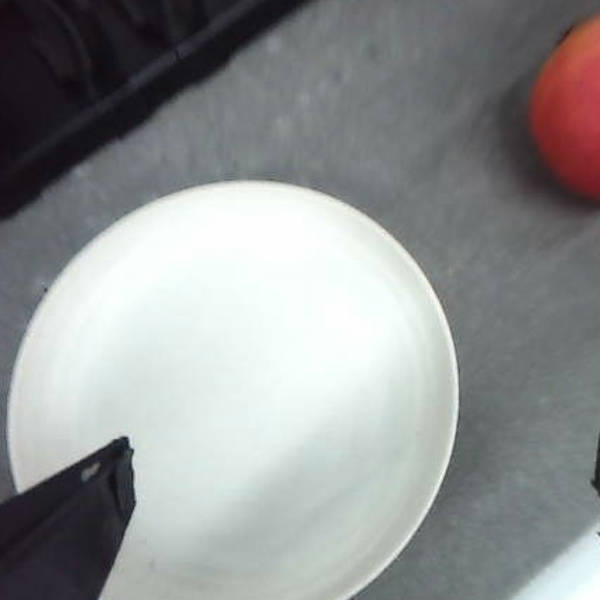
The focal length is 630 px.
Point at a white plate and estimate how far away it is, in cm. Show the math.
Location: (246, 329)
Opposite edges: (109, 228), (367, 582)
Size in pixels = √((367 − 109)² + (582 − 228)²) = 438 px
Physical size ≈ 20.6 cm
Distance = focal length × physical size ÷ size in pixels = 630 × 20.6 ÷ 438 = 29.6 cm
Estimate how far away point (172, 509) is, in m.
0.295
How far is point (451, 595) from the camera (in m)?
0.281
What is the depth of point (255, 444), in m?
0.300
